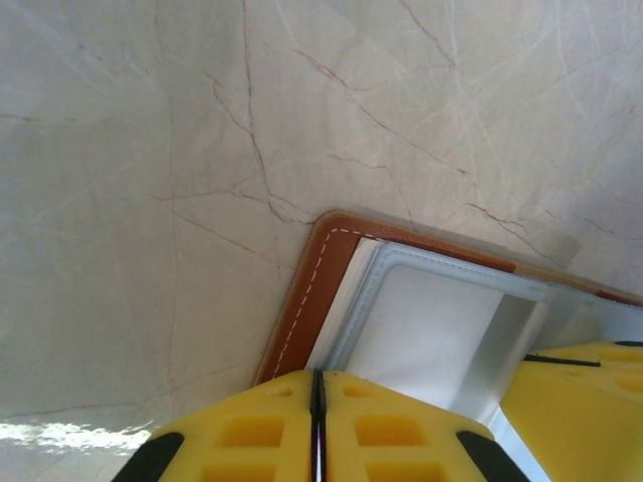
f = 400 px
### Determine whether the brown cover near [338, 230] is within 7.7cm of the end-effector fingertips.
yes

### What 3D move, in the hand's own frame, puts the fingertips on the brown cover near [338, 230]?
right 0.4cm; up 3.9cm; forward 0.7cm

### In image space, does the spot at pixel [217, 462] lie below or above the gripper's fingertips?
below

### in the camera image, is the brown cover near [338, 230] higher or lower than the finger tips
higher

